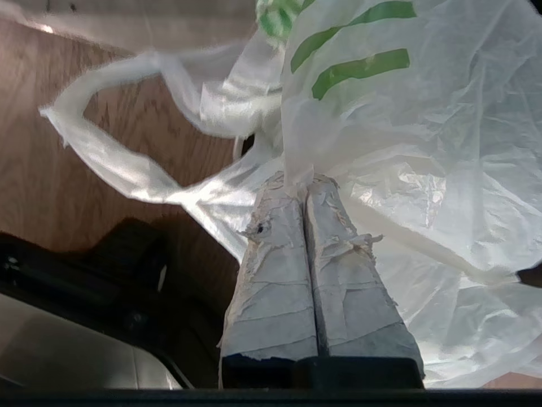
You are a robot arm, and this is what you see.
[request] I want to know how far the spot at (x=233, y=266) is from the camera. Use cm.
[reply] ~58.6 cm.
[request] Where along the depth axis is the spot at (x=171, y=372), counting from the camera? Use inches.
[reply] ~12.7 in.
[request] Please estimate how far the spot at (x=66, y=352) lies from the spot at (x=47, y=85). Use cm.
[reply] ~40.1 cm.
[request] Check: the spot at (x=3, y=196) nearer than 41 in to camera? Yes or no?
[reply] Yes.
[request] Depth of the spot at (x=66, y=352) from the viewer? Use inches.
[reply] ~13.1 in.
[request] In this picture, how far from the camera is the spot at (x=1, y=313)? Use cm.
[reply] ~33.4 cm.
